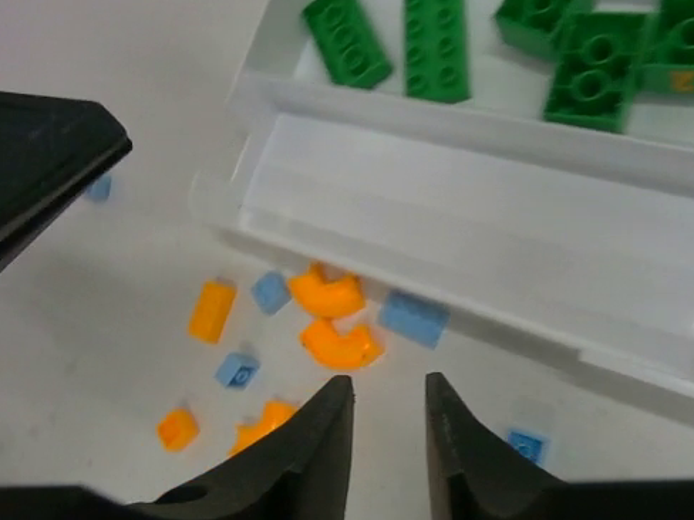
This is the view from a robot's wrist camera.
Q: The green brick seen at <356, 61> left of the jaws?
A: yes
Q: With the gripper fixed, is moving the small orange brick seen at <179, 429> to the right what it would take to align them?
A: yes
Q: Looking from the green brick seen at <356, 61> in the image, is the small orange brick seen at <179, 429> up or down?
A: down
